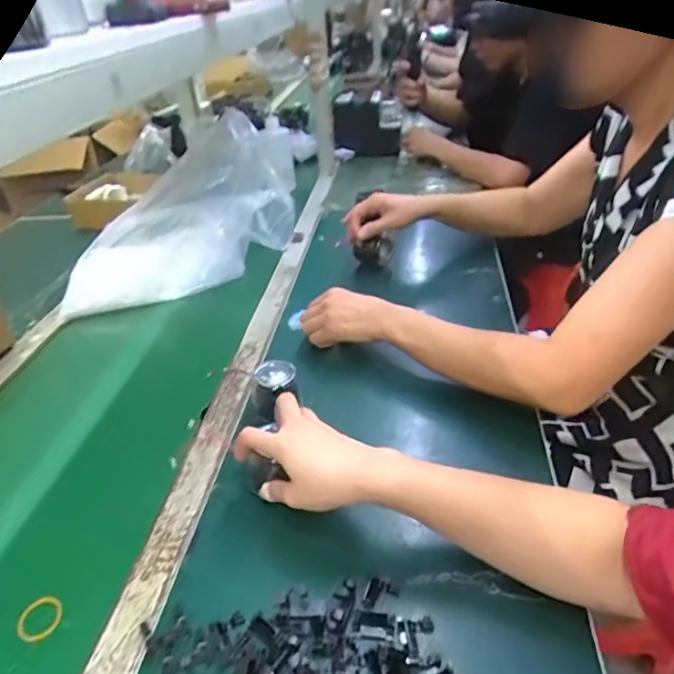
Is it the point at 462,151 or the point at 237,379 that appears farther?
the point at 462,151

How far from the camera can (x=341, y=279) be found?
1.060m

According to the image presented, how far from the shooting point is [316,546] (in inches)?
20.22

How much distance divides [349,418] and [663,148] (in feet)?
1.553

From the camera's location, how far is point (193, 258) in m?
0.910

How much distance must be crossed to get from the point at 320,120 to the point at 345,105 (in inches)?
2.79

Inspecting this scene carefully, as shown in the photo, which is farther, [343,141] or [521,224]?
[343,141]

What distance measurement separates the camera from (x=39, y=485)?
25.36 inches

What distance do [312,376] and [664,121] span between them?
0.518m

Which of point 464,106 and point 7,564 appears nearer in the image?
point 7,564

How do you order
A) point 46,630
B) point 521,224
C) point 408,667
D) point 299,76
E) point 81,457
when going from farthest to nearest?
point 299,76, point 521,224, point 81,457, point 46,630, point 408,667

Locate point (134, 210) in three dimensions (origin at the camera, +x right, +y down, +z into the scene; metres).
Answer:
(-0.352, -0.219, 0.944)

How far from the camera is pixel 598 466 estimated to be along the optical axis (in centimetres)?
75.9

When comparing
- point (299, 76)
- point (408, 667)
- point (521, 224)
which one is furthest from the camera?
point (299, 76)

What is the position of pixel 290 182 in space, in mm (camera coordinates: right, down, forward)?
(-107, -353, 1242)

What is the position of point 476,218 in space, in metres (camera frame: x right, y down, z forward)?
(0.260, -0.221, 1.010)

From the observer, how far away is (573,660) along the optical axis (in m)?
0.407

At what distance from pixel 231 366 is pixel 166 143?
839 millimetres

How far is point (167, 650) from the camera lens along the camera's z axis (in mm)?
422

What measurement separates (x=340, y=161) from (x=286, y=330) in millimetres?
765

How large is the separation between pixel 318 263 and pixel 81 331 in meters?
0.448

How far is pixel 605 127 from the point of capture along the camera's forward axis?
0.810 metres

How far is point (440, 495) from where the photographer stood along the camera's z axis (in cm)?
44.2
